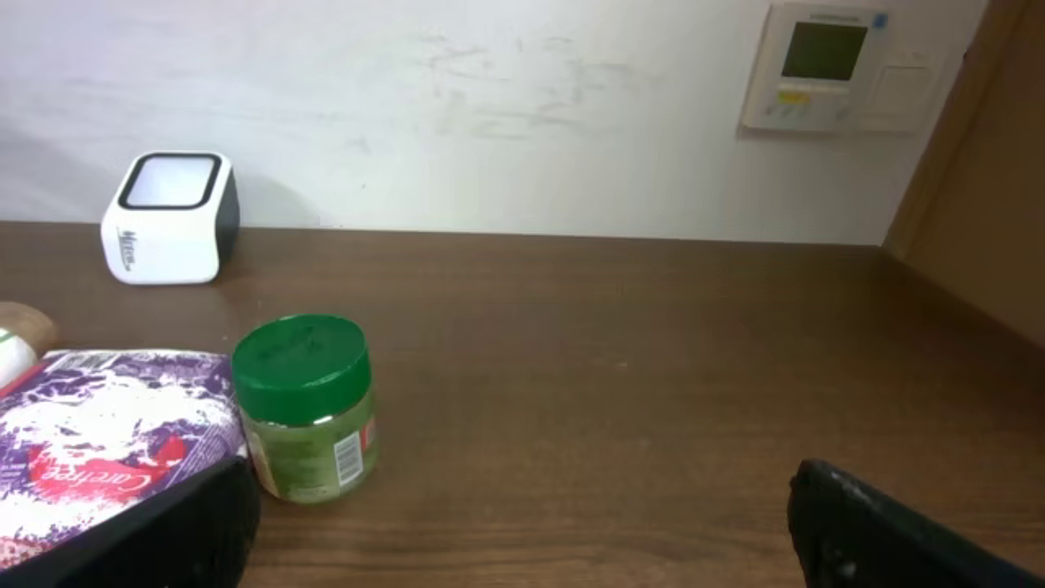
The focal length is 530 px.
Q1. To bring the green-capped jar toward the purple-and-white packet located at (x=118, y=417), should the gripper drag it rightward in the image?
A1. No

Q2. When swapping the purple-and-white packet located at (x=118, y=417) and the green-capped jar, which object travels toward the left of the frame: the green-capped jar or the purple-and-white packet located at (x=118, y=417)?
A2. The green-capped jar

